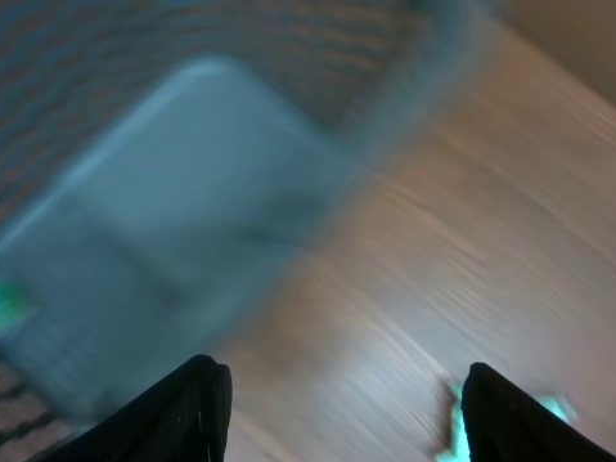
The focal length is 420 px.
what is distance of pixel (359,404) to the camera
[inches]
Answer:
Approximately 16.3 in.
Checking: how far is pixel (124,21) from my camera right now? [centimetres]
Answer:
About 38.0 cm from the camera.
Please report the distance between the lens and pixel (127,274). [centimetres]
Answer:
That's 41.7 cm.
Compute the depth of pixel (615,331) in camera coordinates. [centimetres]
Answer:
Approximately 41.7 cm.
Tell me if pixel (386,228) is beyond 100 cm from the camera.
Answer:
No.
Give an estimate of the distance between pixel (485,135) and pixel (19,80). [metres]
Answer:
I'd say 0.452 m.
